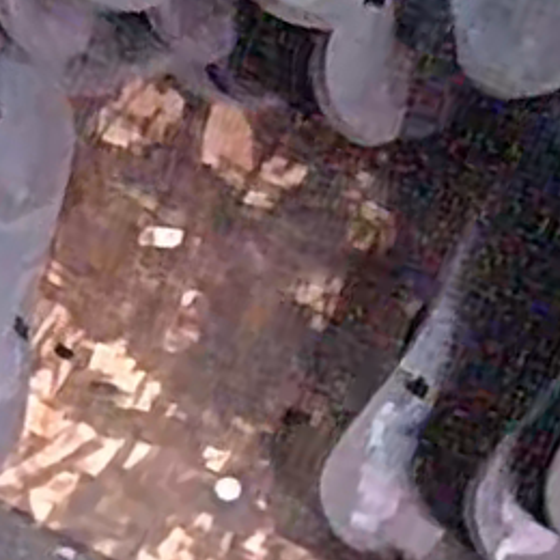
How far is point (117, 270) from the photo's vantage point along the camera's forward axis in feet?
2.307

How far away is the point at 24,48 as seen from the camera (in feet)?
2.136

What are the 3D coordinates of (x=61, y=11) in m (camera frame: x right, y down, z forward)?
(-0.115, -0.140, 0.660)

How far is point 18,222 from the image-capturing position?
0.647 m

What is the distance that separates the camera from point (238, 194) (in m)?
0.729

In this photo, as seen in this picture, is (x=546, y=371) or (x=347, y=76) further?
(x=347, y=76)

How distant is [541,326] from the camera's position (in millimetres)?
604

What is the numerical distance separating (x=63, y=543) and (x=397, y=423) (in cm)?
17.4

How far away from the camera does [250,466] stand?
25.48 inches

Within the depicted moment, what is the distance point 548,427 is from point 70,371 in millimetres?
250

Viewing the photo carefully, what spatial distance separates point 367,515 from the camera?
603 mm

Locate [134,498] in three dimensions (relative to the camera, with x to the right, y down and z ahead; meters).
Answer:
(-0.073, 0.110, 0.639)

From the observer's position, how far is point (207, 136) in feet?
2.449

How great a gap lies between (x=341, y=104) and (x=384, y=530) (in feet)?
0.713

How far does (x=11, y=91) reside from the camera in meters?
0.646

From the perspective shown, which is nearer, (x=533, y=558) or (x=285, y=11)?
(x=533, y=558)

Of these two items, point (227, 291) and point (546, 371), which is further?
point (227, 291)

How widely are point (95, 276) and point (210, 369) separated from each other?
85mm

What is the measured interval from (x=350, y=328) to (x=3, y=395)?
0.184m

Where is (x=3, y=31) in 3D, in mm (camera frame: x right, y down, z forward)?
(-143, -129, 650)

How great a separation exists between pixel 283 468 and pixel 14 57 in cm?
25.1
